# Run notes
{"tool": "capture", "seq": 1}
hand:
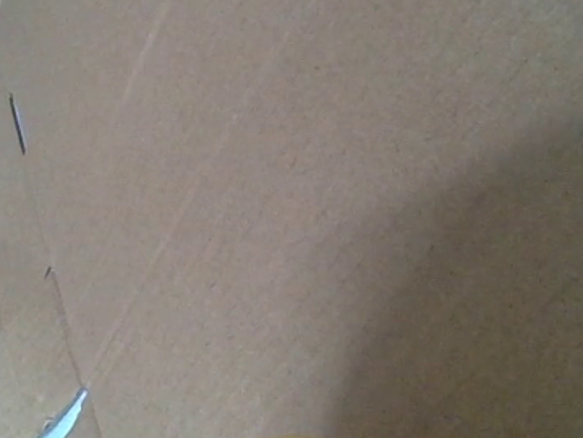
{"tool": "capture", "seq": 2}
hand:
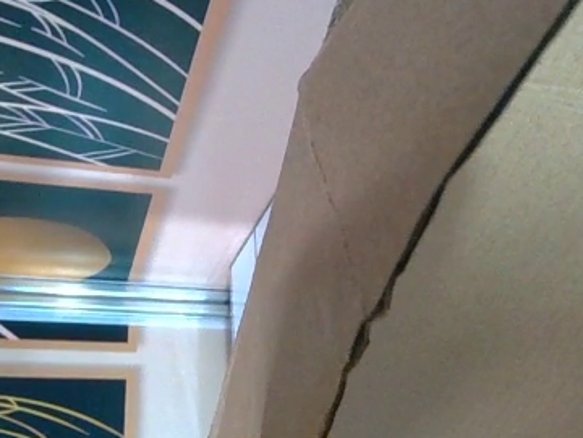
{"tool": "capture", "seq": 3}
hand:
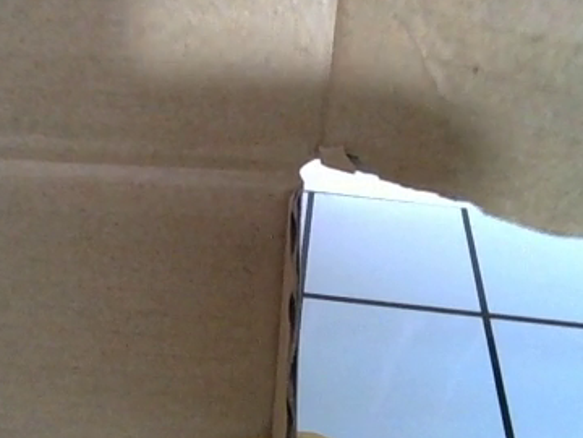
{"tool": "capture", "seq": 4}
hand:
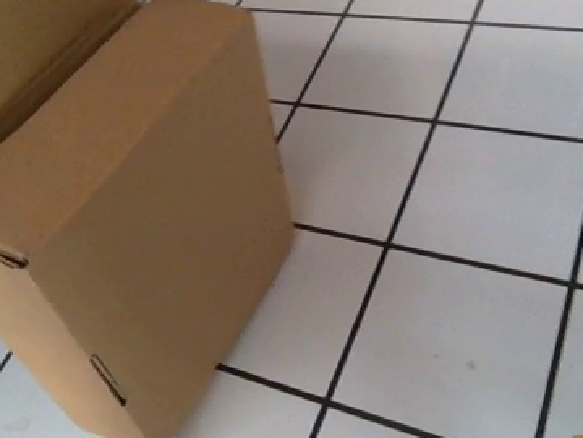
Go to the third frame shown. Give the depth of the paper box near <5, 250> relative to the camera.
3.2 inches.

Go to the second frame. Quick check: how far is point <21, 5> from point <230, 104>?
6.3 inches.

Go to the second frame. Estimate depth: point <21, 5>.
14.9 inches.

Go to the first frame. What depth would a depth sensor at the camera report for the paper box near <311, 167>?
4.4 inches.

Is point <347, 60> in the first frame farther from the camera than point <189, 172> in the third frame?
Yes.

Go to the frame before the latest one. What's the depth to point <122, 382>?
3.6 inches.

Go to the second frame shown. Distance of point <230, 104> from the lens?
18.9 inches.

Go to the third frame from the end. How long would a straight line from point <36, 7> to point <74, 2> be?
0.9 inches.

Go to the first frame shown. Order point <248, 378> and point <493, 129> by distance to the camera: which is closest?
Point <493, 129>.

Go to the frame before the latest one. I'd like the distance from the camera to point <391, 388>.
11.9 inches.

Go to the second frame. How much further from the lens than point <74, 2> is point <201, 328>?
17.0 inches.

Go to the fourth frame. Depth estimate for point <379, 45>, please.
18.9 inches.

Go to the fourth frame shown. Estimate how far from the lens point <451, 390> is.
12.5 inches.

